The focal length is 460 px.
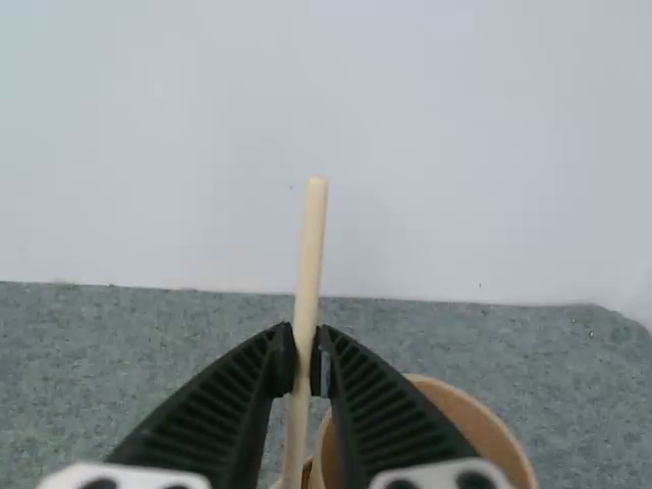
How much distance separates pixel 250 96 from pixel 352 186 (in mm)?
125

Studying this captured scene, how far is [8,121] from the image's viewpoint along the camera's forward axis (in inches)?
14.30

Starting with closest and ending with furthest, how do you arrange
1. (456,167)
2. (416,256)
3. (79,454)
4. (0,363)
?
(79,454)
(0,363)
(456,167)
(416,256)

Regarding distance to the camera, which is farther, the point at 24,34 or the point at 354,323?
the point at 354,323

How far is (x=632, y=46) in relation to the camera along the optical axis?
15.25 inches

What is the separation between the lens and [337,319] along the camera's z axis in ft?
1.507

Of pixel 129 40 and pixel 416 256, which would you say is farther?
pixel 416 256

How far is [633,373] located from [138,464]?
527mm

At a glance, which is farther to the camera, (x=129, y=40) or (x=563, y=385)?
(x=563, y=385)

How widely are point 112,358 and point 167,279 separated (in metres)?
0.103

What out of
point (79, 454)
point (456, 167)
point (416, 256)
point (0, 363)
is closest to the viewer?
point (79, 454)

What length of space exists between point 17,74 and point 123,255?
17.5 cm

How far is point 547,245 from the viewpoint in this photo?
516 mm

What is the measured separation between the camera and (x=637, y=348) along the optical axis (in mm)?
499

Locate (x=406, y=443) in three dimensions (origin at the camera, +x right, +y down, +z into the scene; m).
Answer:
(0.013, 0.036, 0.084)

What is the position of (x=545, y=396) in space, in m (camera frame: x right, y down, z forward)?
(0.194, 0.141, 0.428)

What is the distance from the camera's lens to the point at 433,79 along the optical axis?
38.5 cm

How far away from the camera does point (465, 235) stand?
495 mm

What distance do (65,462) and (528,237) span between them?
18.38 inches

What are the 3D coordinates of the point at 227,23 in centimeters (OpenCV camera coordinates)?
(-8.0, -16.3, 34.0)

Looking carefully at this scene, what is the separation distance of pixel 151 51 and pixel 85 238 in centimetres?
19.0

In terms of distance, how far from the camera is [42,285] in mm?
427

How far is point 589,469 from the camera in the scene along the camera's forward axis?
0.375m
